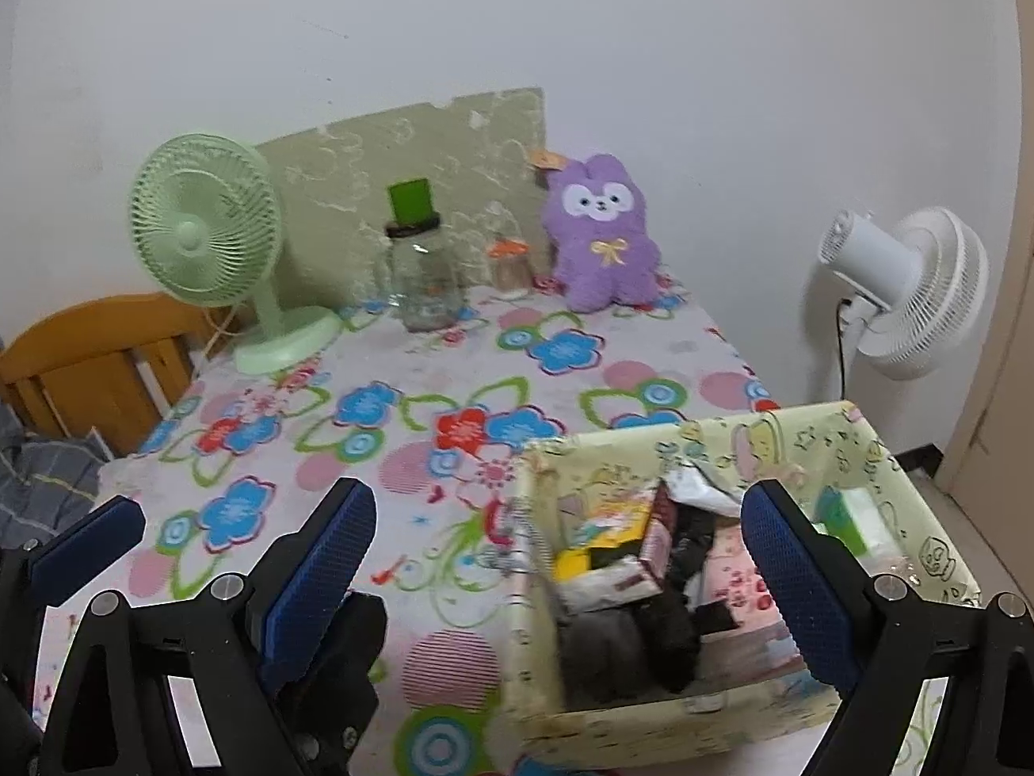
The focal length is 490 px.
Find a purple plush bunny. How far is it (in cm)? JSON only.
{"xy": [593, 213], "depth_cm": 60.0}
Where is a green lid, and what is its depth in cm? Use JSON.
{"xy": [413, 202], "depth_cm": 54.8}
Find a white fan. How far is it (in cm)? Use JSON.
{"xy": [919, 277], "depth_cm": 57.7}
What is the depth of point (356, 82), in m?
0.573
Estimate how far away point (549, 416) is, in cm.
43.7
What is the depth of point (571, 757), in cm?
13.6
